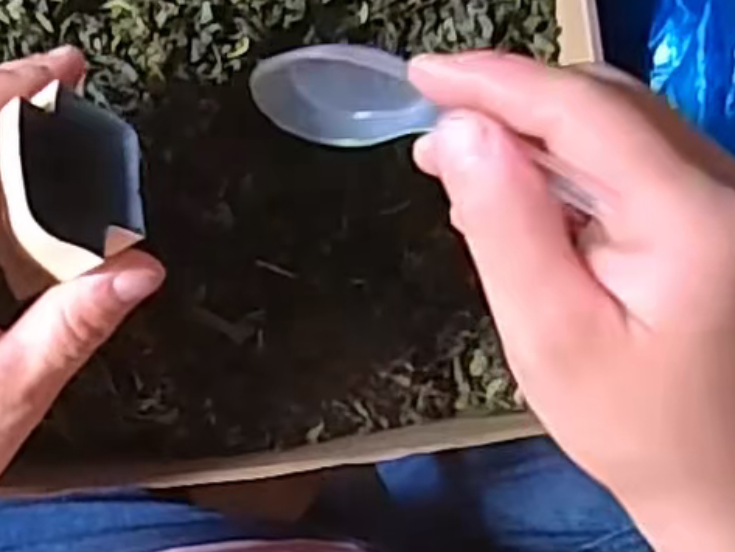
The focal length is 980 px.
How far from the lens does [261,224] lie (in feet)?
1.368

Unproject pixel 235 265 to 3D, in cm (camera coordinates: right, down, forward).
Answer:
(-5.6, -0.5, 40.5)

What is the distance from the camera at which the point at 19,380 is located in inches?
10.48

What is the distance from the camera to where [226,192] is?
1.324 feet

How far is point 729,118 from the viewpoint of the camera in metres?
0.369

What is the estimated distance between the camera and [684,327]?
0.805ft

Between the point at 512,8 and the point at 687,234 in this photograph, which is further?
the point at 512,8

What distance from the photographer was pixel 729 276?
0.795 feet

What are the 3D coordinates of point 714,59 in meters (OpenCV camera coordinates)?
(0.118, -0.077, 0.372)

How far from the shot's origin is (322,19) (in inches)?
14.87

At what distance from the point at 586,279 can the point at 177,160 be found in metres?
0.177

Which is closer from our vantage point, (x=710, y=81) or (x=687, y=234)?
(x=687, y=234)

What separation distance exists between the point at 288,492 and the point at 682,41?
347mm

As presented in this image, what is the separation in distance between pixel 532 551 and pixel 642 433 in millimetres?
284

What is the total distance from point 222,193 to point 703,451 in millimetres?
213

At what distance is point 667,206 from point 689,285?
1.9 cm

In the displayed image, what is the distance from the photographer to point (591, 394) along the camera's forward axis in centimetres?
25.5

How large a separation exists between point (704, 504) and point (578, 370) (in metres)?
0.048

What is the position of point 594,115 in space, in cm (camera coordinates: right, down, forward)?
(5.2, -3.8, 24.5)

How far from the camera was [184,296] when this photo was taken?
373 millimetres
